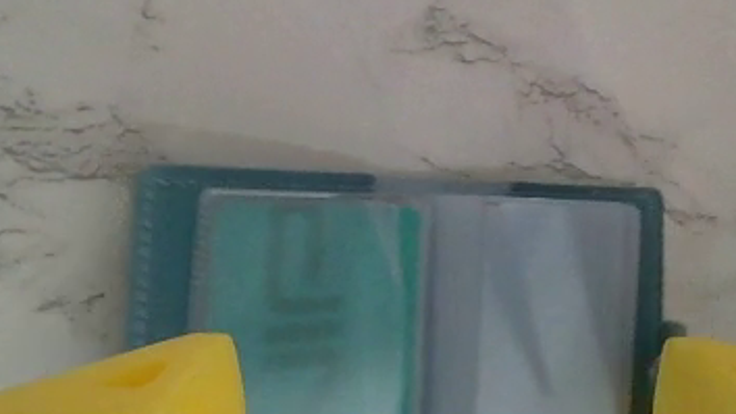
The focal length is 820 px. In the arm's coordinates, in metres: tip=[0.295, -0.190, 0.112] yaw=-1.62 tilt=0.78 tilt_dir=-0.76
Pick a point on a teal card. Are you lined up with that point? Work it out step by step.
Teal card: at (308, 275)
Where the gripper would land if it went straight down: (224, 283)
Offset right in the picture: about 0.020 m
Offset up in the picture: about 0.000 m
Picture right, in the arm's axes = (cos(yaw), sin(yaw)) = (cos(-1.62), sin(-1.62)) = (-0.049, -0.999)
Picture up, in the arm's axes = (-sin(yaw), cos(yaw)) = (0.999, -0.049)
Move = offset right * picture right + offset up * picture up = 0.020 * (-0.049, -0.999) + 0.000 * (0.999, -0.049) = (-0.001, -0.020) m
Target = tip + move = (0.295, -0.190) + (-0.001, -0.020) = (0.294, -0.210) m
Length of the move = sqrt((-0.001)^2 + (-0.020)^2) = 0.02002 m
Lined up (within 0.02 m)? 0.02002 >= 0.02, so no
